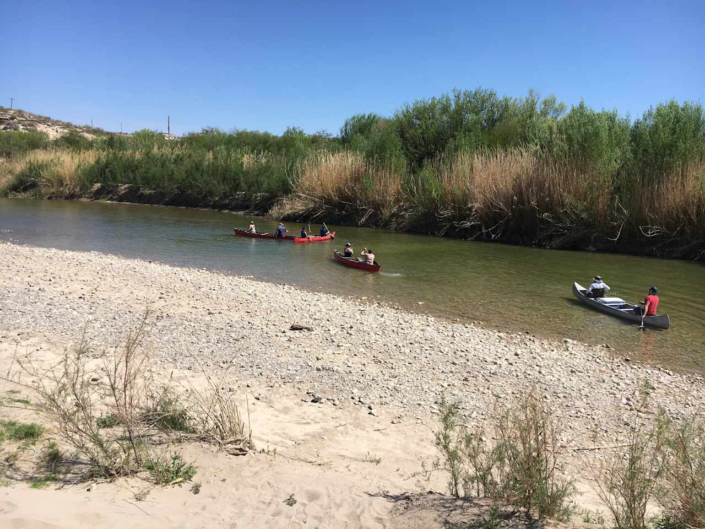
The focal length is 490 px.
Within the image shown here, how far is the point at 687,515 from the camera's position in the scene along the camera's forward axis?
11.3 ft

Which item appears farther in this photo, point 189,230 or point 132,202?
point 132,202

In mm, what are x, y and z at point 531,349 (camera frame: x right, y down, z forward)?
(4083, 1925, 11078)

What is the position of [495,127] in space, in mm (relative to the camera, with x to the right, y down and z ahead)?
(12822, -12280, 43469)

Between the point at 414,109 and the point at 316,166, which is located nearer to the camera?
the point at 316,166

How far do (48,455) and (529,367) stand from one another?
27.0 ft

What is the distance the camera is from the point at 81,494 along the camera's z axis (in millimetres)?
4094

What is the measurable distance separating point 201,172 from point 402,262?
110 ft

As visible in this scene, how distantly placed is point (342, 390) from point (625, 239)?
24811mm

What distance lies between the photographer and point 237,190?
155ft

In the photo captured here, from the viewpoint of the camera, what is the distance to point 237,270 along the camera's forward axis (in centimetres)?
1997

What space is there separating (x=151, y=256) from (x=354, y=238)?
1292 cm

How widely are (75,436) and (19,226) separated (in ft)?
106

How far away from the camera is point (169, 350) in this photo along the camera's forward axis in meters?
9.11

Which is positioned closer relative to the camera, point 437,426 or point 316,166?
point 437,426

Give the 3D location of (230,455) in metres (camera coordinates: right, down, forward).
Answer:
(-1.26, 1.98, 5.04)

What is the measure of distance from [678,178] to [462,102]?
23.0 m

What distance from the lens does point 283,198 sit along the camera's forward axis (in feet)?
137

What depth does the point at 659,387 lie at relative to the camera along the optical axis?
9195mm

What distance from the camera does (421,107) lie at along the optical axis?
4522 centimetres

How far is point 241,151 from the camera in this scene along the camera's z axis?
2083 inches

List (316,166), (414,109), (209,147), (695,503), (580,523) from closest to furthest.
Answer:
(695,503) → (580,523) → (316,166) → (414,109) → (209,147)

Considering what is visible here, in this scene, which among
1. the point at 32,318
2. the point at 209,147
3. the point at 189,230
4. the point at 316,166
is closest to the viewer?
the point at 32,318
